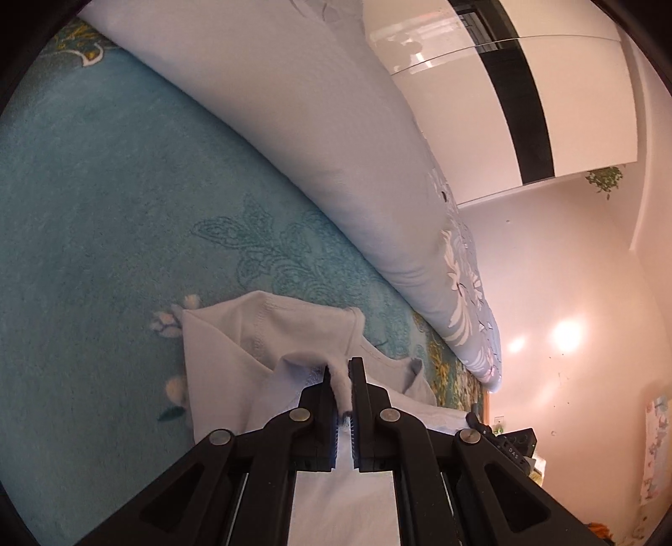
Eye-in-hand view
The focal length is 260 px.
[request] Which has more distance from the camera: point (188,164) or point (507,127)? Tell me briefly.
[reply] Point (507,127), by depth.
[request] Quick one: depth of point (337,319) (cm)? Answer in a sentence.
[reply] The depth is 21.3 cm.
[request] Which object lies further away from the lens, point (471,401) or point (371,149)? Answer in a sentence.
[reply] Point (471,401) is further.
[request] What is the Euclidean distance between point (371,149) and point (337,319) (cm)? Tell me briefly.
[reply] Best guess: 18.7 cm.
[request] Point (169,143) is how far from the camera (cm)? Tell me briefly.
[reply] 11.9 cm.
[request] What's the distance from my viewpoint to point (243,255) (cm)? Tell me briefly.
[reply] Estimated at 16.2 cm.
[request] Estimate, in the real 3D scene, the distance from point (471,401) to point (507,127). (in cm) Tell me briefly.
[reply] Roughly 147.7 cm.
